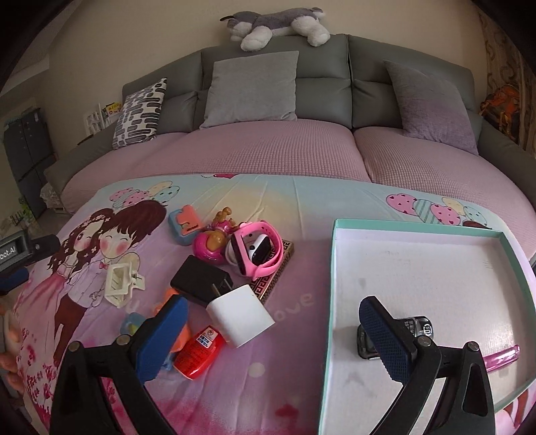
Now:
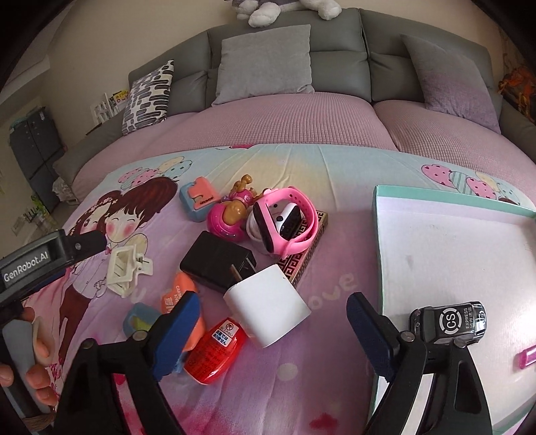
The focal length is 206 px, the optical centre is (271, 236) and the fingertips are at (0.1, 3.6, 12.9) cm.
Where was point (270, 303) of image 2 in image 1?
[242, 315]
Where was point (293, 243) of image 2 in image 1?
[261, 268]
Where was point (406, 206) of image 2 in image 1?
[364, 236]
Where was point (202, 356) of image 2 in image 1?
[188, 356]
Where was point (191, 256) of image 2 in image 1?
[179, 276]
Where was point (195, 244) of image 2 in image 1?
[182, 266]
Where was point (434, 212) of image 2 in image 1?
[391, 240]
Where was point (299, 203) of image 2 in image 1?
[269, 234]
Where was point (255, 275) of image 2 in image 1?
[231, 293]
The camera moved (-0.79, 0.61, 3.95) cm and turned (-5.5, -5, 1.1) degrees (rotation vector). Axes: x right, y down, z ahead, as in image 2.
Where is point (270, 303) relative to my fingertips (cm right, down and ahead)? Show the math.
Match in image 1: (242, 315)
Lens distortion: too large to triangulate
Estimated depth: about 11.9 cm
Right of the camera = (x - centre x) * depth / focal length = (270 - 271) * 11.9 / 206 = -0.1 cm
Down from the camera = (y - centre y) * depth / focal length = (303 - 236) * 11.9 / 206 = 3.9 cm
From the fingertips = (right, down, depth) - fingertips = (-0.1, 3.9, 11.9) - (0.1, 3.6, 12.9) = (-0.2, 0.3, -1.0) cm
Between the fingers? yes
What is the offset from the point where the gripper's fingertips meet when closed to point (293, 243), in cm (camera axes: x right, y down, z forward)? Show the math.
Match in image 1: (261, 268)
Lens distortion: small
With the camera's turn undone = (261, 268) rotated by (5.5, 5, -1.1) degrees = (279, 248)
Parallax in x = 279 - 293 = -14 px
Pixels from centre = 279 - 271 = 8 px
Depth = (focal length * move right - pixels from centre * move ahead) / parallax = (206 * (-0.79) - 8 * 3.95) / (-14) = (-162.74 - 31.6) / (-14) = -194.34 / (-14) = 13.9 cm
Right of the camera = (x - centre x) * depth / focal length = (293 - 271) * 13.9 / 206 = 1.5 cm
Down from the camera = (y - centre y) * depth / focal length = (243 - 236) * 13.9 / 206 = 0.5 cm
From the fingertips = (right, down, depth) - fingertips = (1.5, 0.5, 13.9) - (0.1, 3.6, 12.9) = (1.4, -3.1, 1.0) cm
Between the fingers? no
